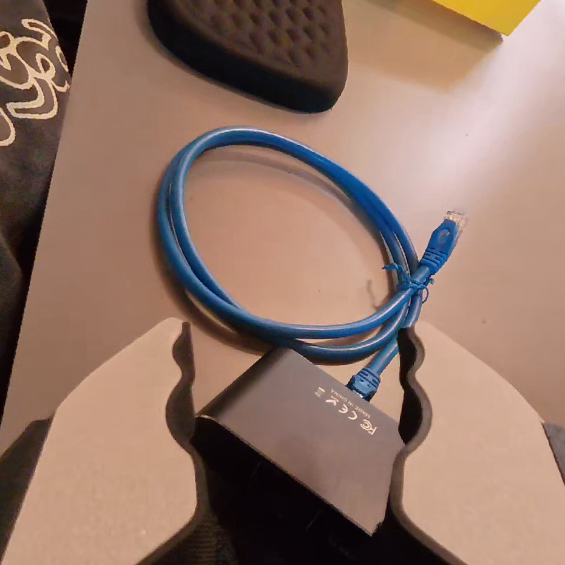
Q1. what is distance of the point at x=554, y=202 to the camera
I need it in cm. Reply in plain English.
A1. Approximately 39.2 cm.

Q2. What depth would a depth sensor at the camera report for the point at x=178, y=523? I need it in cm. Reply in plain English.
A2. Close to 6.7 cm.

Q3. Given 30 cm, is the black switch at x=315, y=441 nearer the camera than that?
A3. yes

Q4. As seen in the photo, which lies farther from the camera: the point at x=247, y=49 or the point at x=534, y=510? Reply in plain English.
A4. The point at x=247, y=49 lies farther out.

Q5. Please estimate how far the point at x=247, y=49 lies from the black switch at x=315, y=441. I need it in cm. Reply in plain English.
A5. Best guess: 23.1 cm.

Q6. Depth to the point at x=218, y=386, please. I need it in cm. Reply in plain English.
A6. 18.8 cm, roughly.

